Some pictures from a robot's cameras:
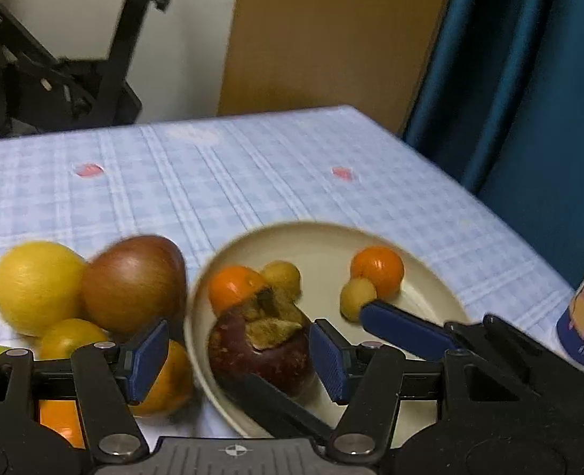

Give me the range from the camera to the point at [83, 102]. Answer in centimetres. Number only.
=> 87.2
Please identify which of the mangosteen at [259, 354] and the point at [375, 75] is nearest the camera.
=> mangosteen at [259, 354]
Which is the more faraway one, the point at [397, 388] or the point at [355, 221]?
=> point at [355, 221]
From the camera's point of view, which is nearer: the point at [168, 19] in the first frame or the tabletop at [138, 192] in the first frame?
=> tabletop at [138, 192] in the first frame
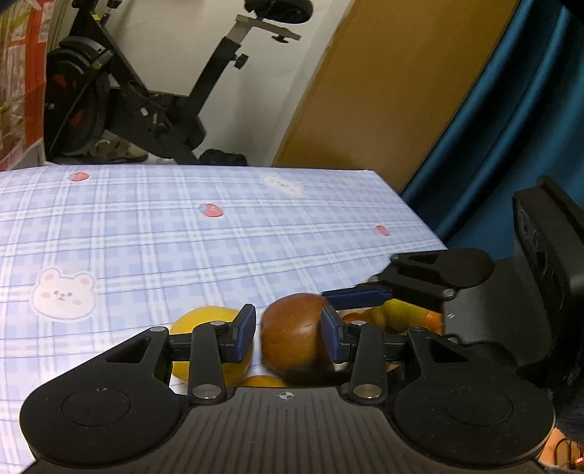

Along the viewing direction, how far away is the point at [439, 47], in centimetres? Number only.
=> 38.7
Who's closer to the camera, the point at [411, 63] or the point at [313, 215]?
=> point at [313, 215]
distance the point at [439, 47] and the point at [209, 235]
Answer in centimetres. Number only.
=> 57.6
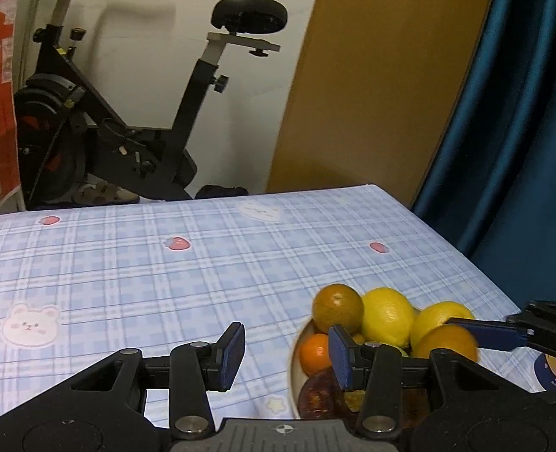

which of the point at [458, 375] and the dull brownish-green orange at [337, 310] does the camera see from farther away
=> dull brownish-green orange at [337, 310]
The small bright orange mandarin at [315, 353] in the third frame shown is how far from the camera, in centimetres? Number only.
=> 20.9
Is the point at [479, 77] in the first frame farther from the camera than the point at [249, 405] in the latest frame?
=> Yes
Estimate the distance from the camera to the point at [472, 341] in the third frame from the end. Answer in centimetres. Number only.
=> 16.0
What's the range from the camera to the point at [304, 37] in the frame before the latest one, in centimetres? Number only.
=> 86.3
